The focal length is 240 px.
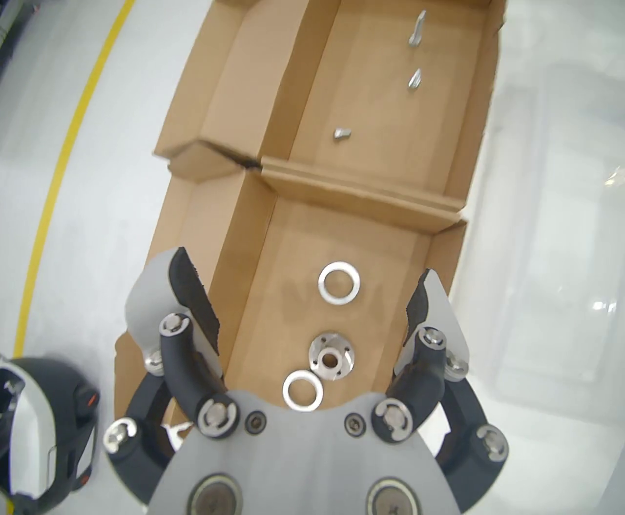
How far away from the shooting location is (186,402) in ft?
0.210

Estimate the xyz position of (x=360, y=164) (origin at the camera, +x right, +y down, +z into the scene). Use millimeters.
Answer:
(71, -123, 296)

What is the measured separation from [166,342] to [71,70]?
2.340 metres

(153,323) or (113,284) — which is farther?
(113,284)

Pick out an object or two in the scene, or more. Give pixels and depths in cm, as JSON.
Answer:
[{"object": "flanged hub", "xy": [331, 360], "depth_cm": 27.5}]

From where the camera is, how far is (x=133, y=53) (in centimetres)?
127.5

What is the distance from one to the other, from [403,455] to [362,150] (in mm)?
312

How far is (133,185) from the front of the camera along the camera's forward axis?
121.4 centimetres

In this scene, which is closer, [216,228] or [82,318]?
[216,228]

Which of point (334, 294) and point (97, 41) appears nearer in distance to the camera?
point (334, 294)

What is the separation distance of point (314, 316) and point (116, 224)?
140.5cm

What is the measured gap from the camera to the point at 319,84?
0.312m

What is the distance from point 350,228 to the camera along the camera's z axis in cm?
29.2

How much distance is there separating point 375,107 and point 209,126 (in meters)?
0.260

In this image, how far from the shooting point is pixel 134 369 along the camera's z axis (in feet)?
1.104

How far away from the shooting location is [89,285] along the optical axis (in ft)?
4.009

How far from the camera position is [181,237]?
0.380 m

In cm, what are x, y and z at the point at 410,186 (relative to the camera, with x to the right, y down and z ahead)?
(13.0, -9.1, 28.2)
